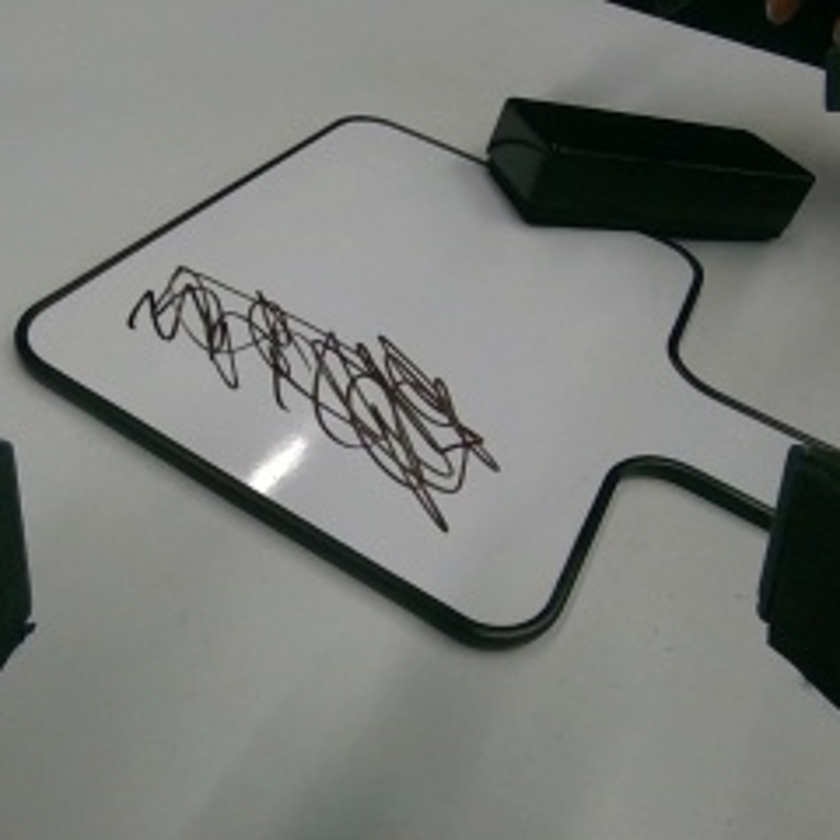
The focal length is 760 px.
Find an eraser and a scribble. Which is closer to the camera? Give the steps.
Eraser: at (642, 166), depth: about 27.9 cm
Scribble: at (320, 376), depth: about 21.5 cm
Comparison: 21.5 < 27.9
Answer: scribble
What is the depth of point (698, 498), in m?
0.208
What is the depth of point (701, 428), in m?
0.225
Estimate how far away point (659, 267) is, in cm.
28.3
